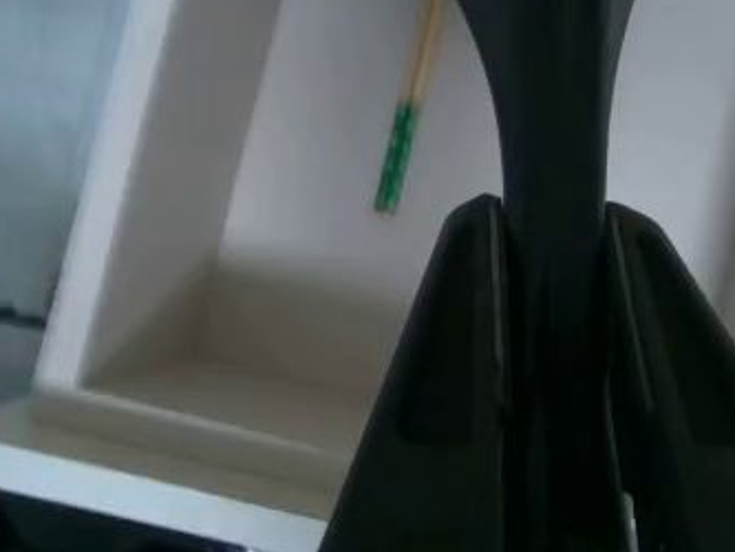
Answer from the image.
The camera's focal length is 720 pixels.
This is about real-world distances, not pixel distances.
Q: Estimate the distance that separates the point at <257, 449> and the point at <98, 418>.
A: about 7.3 centimetres
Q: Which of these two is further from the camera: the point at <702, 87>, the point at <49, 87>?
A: the point at <49, 87>
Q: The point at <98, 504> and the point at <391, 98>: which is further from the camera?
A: the point at <391, 98>
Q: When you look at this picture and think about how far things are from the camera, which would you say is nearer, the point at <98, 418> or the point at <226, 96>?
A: the point at <98, 418>
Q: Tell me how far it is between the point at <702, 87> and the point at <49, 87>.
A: about 74.0 centimetres
